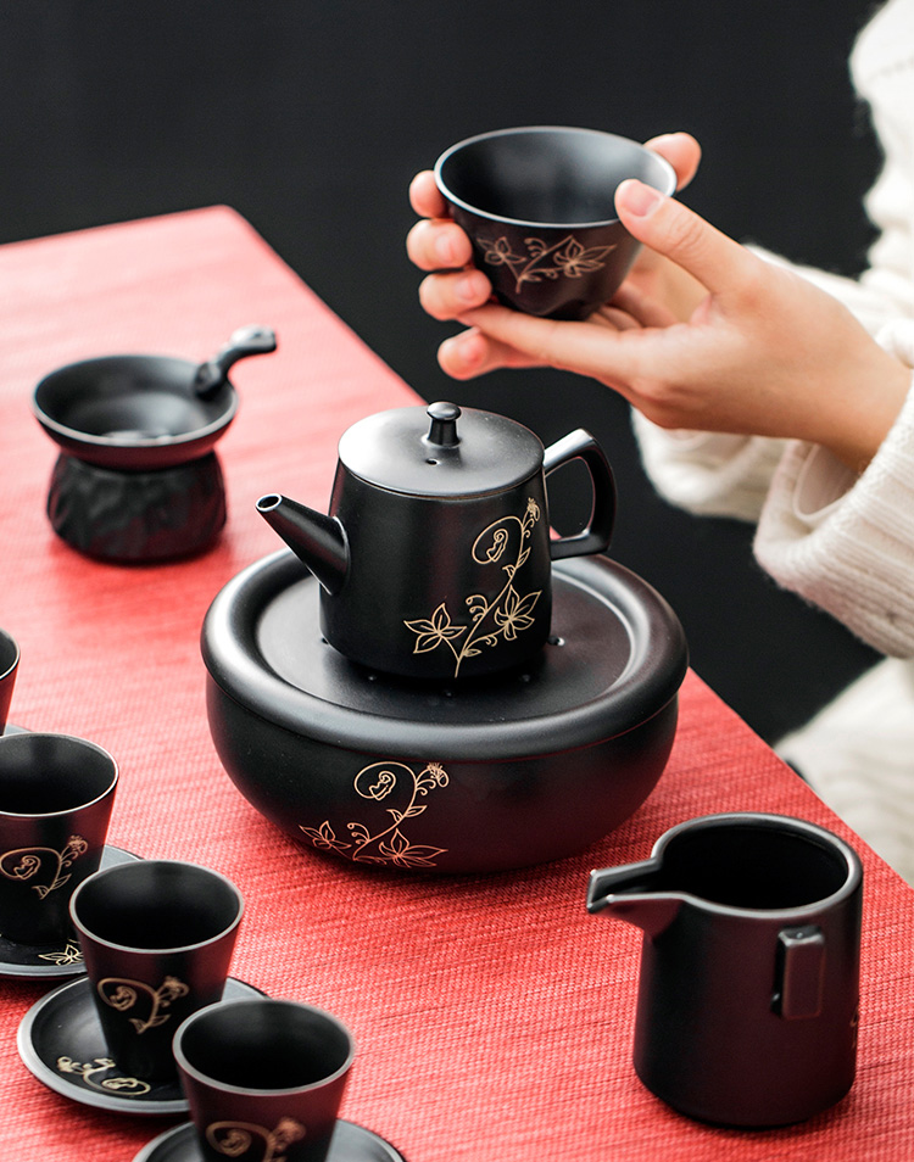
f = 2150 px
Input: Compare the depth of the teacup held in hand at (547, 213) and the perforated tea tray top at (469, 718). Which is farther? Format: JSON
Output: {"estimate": "teacup held in hand"}
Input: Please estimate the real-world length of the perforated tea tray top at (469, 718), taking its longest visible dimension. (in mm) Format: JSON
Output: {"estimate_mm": 185}
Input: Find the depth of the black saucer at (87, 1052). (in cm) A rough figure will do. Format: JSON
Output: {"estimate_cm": 74}
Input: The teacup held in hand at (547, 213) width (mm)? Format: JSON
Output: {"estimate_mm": 90}
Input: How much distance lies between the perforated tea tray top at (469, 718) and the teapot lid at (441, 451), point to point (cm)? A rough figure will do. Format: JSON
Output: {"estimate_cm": 10}
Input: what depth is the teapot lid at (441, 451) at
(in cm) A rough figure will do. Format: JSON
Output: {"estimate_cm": 83}
